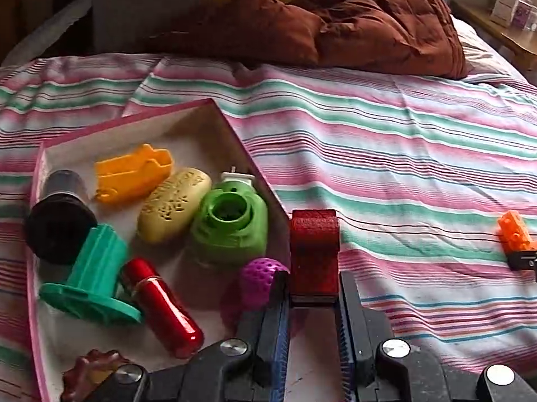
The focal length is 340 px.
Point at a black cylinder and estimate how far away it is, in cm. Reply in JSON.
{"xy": [60, 220], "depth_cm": 19.0}
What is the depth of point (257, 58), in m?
0.461
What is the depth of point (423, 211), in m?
0.315
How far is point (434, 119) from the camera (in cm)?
45.1
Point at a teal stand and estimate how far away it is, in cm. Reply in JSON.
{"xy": [96, 276], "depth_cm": 17.7}
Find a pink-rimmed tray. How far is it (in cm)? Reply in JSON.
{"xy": [225, 131], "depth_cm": 31.4}
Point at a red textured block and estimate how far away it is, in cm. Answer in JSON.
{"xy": [314, 255], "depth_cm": 11.3}
